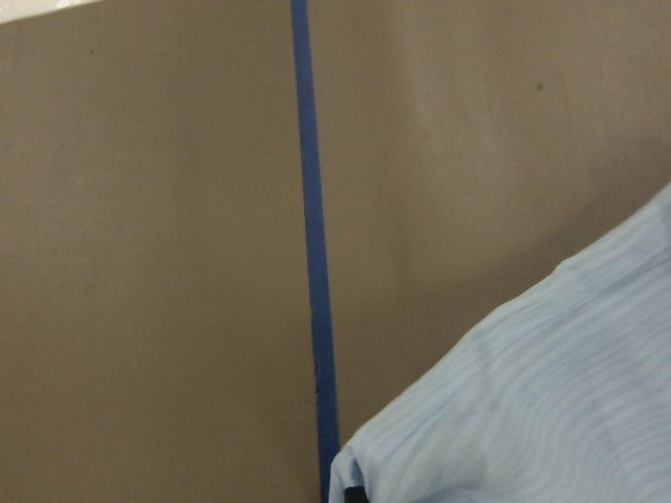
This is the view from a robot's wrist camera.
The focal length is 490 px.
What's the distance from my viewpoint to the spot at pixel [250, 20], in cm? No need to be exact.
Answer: 29 centimetres
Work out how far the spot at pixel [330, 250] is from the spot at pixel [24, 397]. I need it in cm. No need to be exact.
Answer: 18 centimetres
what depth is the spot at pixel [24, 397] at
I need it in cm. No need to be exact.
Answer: 26 centimetres
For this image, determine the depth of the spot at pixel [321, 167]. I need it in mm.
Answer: 259 millimetres
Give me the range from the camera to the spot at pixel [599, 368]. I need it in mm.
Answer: 207 millimetres
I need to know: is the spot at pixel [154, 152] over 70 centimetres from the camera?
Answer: no
